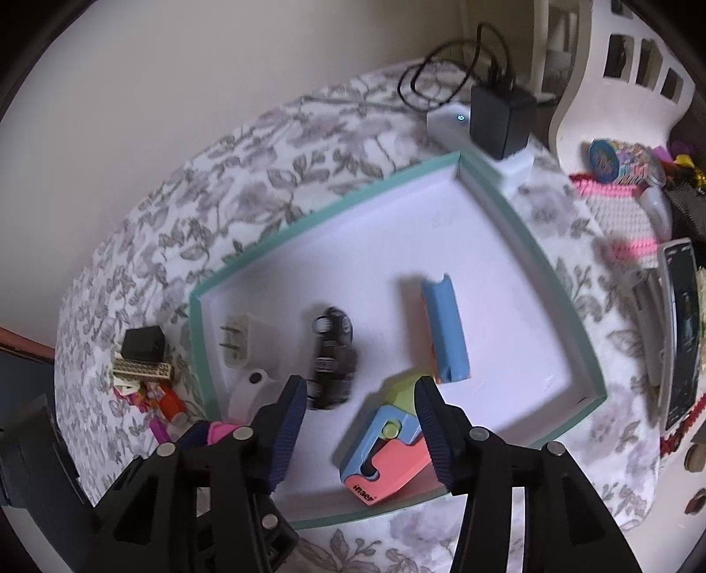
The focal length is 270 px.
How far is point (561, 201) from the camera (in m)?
0.190
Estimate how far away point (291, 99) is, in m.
0.343
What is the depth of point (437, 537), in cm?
14.8
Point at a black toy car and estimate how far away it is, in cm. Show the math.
Location: (336, 359)
Endpoints: (333, 407), (336, 307)
Apparent size = sqrt((336 - 333)^2 + (407 - 307)^2) = 100 px
True size: about 6.8 cm
Depth = focal length * true size / apparent size = 270 * 6.8 / 100 = 18.4 cm
